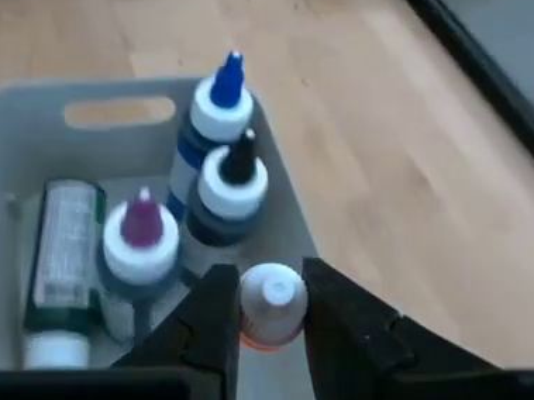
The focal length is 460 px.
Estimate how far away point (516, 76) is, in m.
1.886
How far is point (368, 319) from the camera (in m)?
0.074
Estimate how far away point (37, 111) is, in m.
0.220
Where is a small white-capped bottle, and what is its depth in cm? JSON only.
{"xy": [274, 289], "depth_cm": 10.3}
